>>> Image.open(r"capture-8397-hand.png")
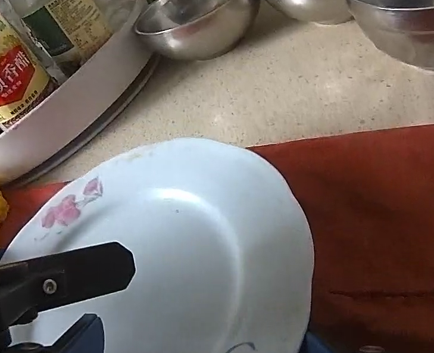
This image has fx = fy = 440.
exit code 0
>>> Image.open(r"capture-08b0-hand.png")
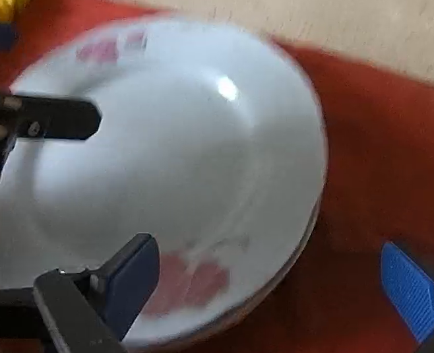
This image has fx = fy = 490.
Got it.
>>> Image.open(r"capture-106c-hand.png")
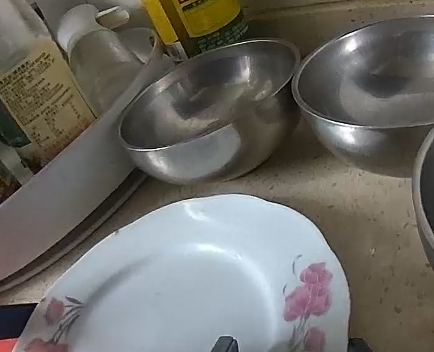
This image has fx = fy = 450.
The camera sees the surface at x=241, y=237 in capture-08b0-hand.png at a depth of nineteen centimetres.
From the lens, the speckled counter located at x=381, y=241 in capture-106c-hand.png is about nineteen centimetres away.
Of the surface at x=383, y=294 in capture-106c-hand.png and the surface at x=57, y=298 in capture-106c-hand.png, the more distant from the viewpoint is the surface at x=57, y=298 in capture-106c-hand.png.
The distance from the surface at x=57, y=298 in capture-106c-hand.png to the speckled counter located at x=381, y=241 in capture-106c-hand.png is seventeen centimetres.
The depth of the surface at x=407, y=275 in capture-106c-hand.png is seventeen centimetres.
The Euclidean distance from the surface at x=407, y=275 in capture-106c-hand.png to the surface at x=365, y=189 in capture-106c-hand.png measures six centimetres.
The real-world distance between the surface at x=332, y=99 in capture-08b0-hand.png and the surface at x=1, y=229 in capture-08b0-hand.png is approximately eighteen centimetres.
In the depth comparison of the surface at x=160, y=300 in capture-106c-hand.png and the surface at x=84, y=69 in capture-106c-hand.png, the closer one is the surface at x=160, y=300 in capture-106c-hand.png.
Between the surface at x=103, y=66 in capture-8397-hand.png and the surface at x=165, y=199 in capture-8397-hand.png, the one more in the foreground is the surface at x=165, y=199 in capture-8397-hand.png.
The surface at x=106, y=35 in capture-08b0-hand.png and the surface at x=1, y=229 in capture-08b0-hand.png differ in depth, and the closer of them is the surface at x=1, y=229 in capture-08b0-hand.png.
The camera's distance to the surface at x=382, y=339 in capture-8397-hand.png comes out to fifteen centimetres.
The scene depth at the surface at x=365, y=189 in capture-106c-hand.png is twenty-two centimetres.
